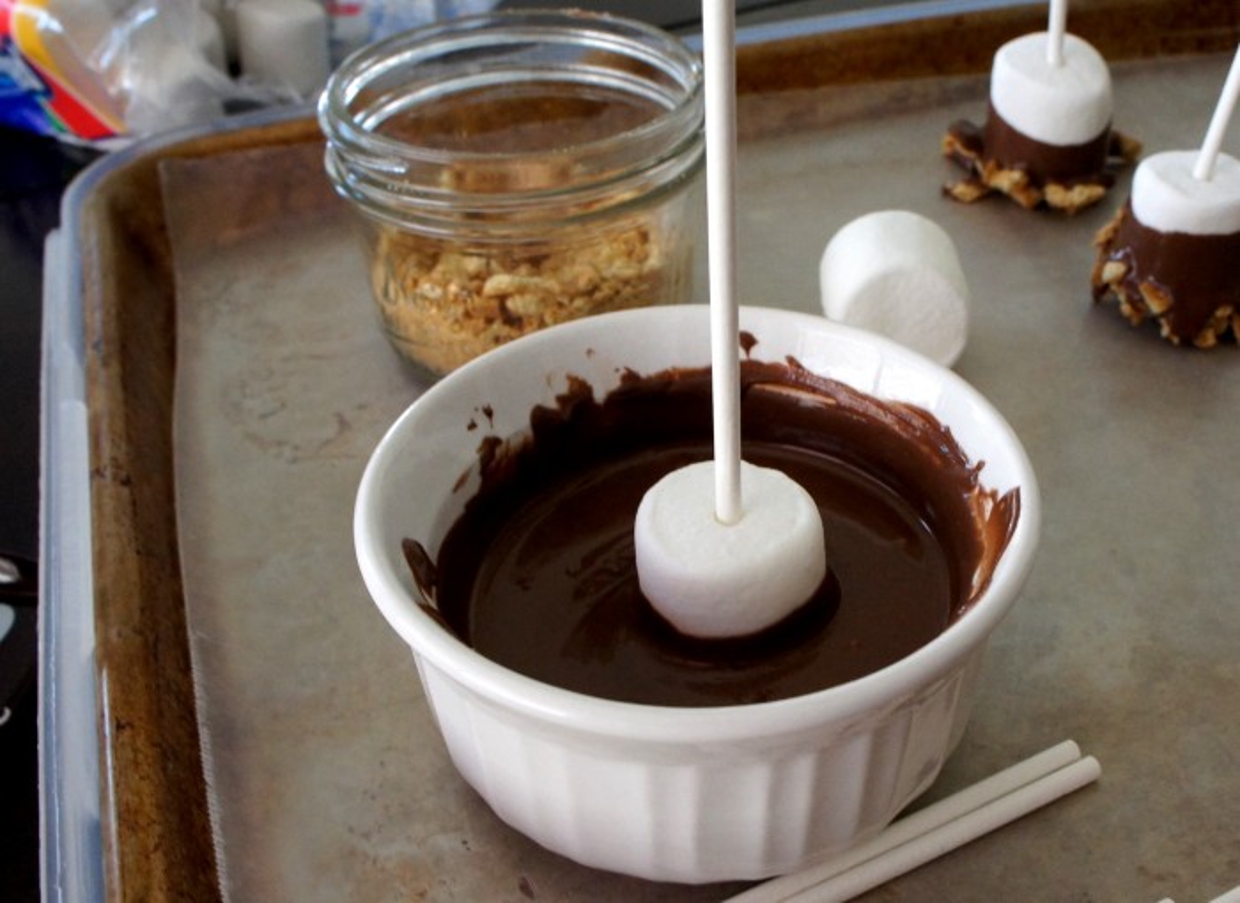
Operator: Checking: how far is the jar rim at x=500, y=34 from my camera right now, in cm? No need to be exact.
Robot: Close to 42 cm.
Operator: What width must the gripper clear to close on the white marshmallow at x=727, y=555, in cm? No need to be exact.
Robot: Close to 3 cm.
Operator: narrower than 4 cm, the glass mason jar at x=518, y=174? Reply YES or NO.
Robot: NO
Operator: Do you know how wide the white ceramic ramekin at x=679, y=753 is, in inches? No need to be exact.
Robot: roughly 4 in
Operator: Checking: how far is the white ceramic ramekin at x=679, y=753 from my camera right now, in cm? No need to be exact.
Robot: It's 26 cm away.
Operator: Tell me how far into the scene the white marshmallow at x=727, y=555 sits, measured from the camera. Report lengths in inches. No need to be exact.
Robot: I'd say 11 in.
